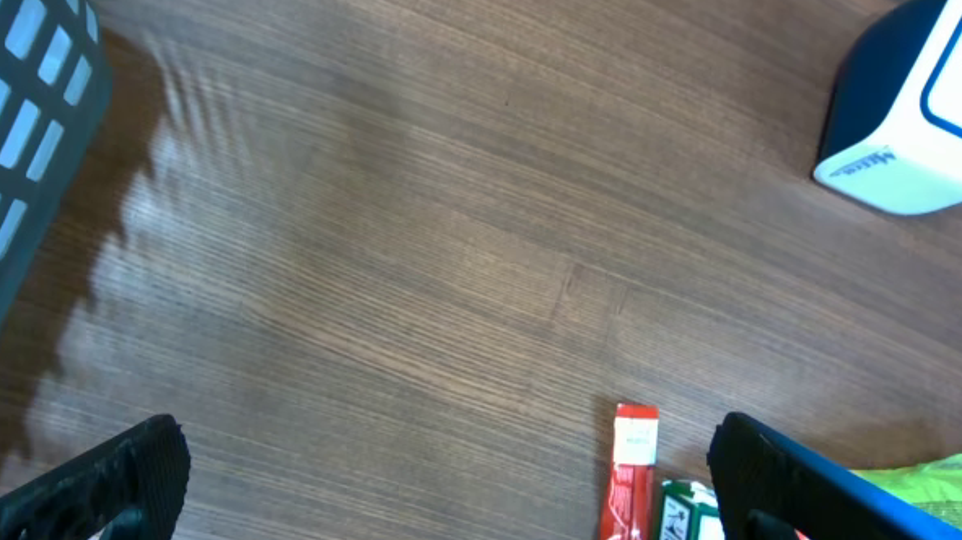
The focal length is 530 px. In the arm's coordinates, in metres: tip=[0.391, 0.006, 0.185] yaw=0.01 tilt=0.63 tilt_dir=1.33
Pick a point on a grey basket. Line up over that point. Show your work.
Grey basket: at (18, 67)
Where the gripper would land: (383, 371)
Error right in the picture ≈ -0.141 m
Error up in the picture ≈ 0.113 m
Picture right, in the arm's axes = (cos(yaw), sin(yaw)) = (cos(0.01), sin(0.01)) = (1.000, 0.010)
Picture up, in the arm's axes = (-sin(yaw), cos(yaw)) = (-0.010, 1.000)
Move = error right * picture right + error up * picture up = -0.141 * (1.000, 0.010) + 0.113 * (-0.010, 1.000) = (-0.142, 0.112) m
Target = tip + move = (0.391, 0.006) + (-0.142, 0.112) = (0.249, 0.118) m
Length of the move = sqrt((-0.142)^2 + 0.112^2) = 0.181 m
Lined up already (within 0.02 m)? 0.181 >= 0.02, so no
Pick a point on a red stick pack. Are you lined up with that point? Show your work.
Red stick pack: at (630, 490)
Where the gripper would land: (383, 371)
Error right in the picture ≈ 0.141 m
Error up in the picture ≈ -0.066 m
Picture right, in the arm's axes = (cos(yaw), sin(yaw)) = (cos(0.01), sin(0.01)) = (1.000, 0.010)
Picture up, in the arm's axes = (-sin(yaw), cos(yaw)) = (-0.010, 1.000)
Move = error right * picture right + error up * picture up = 0.141 * (1.000, 0.010) + (-0.066) * (-0.010, 1.000) = (0.142, -0.065) m
Target = tip + move = (0.391, 0.006) + (0.142, -0.065) = (0.533, -0.059) m
Length of the move = sqrt(0.142^2 + (-0.065)^2) = 0.156 m
Lined up (within 0.02 m)? 0.156 >= 0.02, so no
